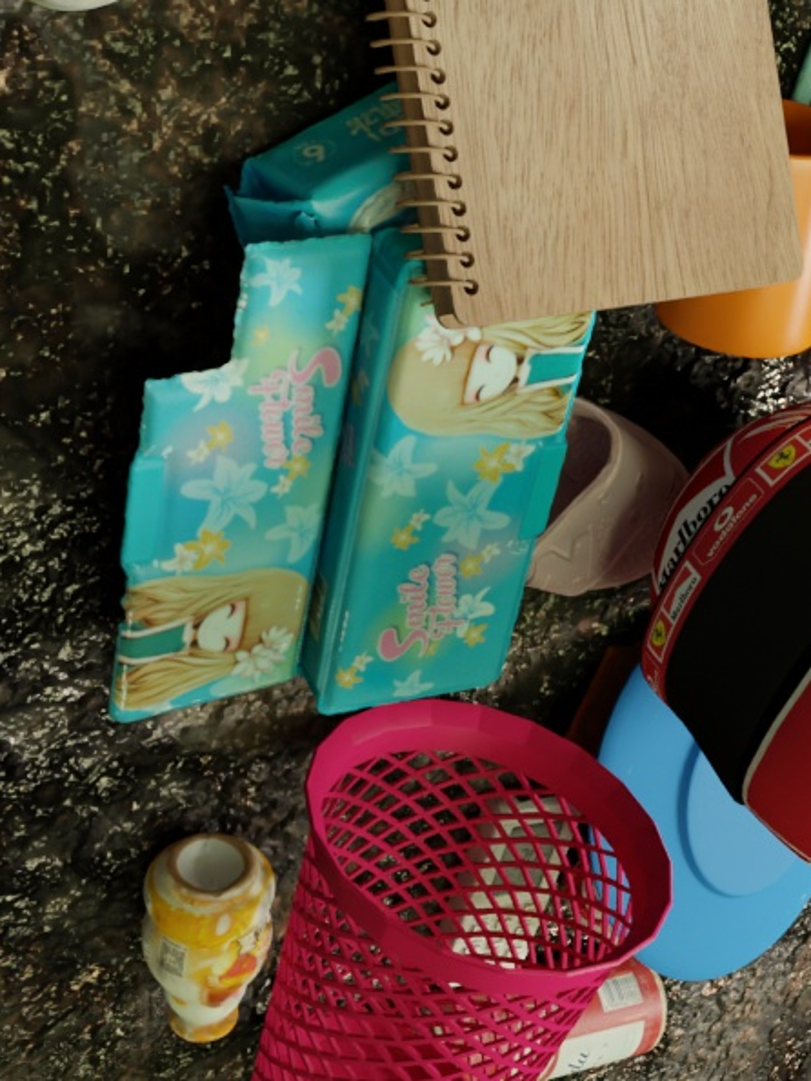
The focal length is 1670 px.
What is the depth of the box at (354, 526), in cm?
66.9
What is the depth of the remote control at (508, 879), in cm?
95.9
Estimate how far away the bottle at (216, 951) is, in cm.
82.3
